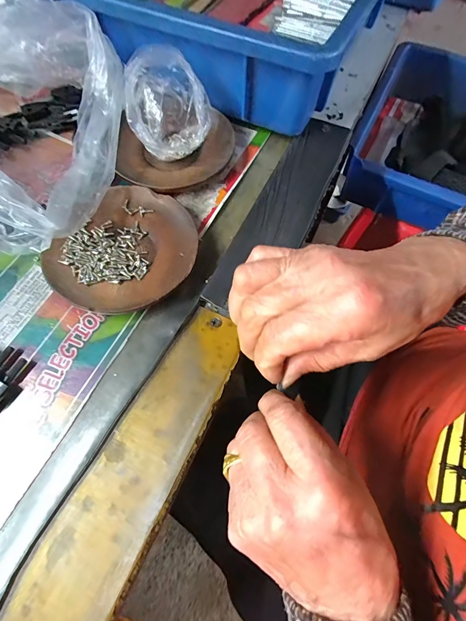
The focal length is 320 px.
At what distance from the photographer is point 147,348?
22.5 cm

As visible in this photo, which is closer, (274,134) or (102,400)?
(102,400)

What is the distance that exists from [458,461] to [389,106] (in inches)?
23.99

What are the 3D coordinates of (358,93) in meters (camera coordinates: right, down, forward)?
(0.140, -0.240, 0.373)

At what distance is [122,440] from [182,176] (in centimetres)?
22.5

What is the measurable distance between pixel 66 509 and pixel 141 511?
0.04 metres

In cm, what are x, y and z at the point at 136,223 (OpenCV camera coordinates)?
(-8.0, -7.1, 26.8)

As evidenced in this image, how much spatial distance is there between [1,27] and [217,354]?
30.3 centimetres

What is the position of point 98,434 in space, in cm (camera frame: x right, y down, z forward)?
(-8.6, 8.0, 20.1)

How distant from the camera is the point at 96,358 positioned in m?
0.23

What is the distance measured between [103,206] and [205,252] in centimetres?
9.4

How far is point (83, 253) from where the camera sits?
9.94 inches

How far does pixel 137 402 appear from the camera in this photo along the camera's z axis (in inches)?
8.36

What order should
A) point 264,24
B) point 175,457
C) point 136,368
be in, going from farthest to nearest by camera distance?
point 264,24
point 136,368
point 175,457

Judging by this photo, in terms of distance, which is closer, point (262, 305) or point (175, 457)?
point (262, 305)

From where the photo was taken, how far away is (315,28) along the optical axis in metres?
0.40

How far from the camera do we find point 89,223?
266 mm

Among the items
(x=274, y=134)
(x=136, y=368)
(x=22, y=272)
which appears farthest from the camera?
(x=274, y=134)

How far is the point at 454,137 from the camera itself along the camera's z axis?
1.707ft

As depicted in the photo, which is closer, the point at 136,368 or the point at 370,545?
the point at 370,545

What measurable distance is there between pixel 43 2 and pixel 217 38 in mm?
147

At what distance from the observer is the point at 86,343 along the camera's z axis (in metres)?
0.23

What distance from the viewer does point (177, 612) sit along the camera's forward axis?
0.66 metres
